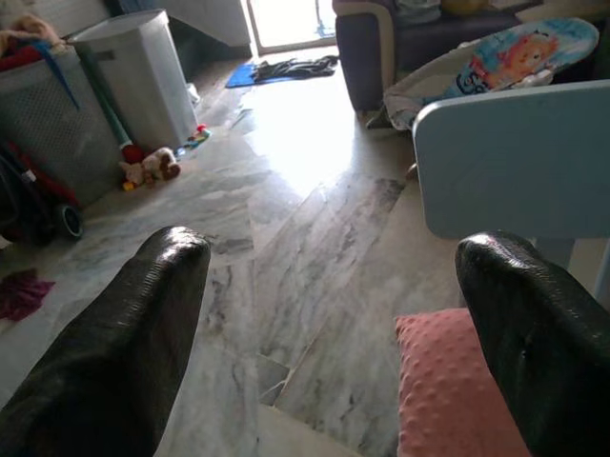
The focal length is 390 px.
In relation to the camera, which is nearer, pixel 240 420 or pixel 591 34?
pixel 240 420

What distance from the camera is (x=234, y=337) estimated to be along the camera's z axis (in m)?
1.032

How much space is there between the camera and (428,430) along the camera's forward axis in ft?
1.484

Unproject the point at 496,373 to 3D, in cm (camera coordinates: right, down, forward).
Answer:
(4.1, 3.2, 8.6)

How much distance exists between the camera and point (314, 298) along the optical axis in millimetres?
1081

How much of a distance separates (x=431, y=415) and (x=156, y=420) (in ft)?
1.519

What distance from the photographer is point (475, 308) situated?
94mm

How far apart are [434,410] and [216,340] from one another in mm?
699

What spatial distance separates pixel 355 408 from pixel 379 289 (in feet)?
1.069

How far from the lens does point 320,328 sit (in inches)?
39.72

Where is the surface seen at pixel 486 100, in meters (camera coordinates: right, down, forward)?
(0.197, -0.145, 0.434)

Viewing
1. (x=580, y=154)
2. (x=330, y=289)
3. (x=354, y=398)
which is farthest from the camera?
(x=330, y=289)

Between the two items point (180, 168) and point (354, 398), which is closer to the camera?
point (354, 398)

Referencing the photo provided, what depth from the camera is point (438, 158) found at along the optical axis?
1.548 feet

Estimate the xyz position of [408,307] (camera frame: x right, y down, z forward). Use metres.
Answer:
(0.254, 0.203, 1.012)

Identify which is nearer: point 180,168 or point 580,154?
point 580,154

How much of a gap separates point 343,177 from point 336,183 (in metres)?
0.040

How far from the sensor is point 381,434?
0.813 meters

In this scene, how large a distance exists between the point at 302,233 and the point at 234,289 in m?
0.289

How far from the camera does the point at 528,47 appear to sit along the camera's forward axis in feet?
4.452

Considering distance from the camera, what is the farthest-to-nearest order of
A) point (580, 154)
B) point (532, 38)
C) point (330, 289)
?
point (532, 38)
point (330, 289)
point (580, 154)

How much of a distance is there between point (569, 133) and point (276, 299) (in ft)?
2.724

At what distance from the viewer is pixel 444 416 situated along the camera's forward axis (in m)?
0.455
